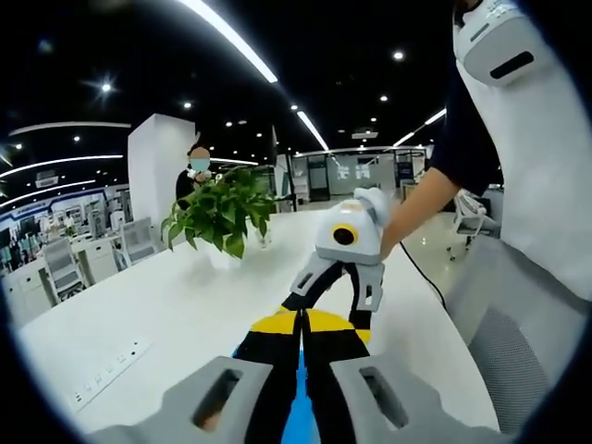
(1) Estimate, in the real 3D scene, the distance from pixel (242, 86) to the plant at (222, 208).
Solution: 3.20 m.
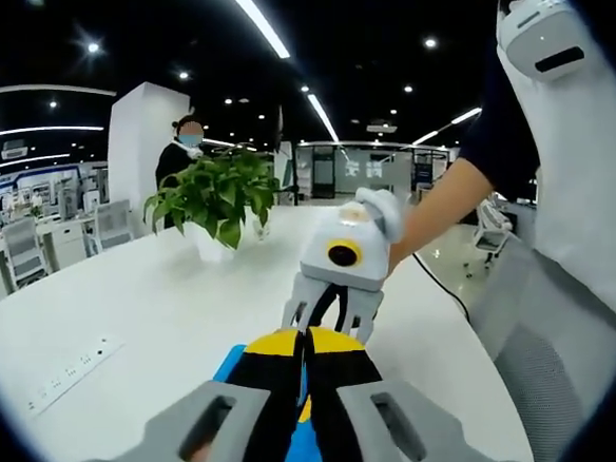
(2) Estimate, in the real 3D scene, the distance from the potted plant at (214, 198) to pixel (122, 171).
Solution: 3.06 m.
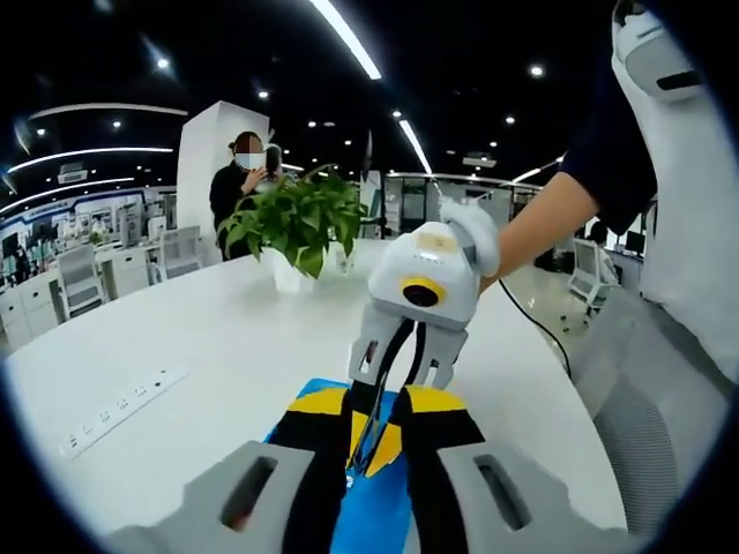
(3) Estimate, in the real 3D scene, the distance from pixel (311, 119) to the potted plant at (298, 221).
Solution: 4.12 m.
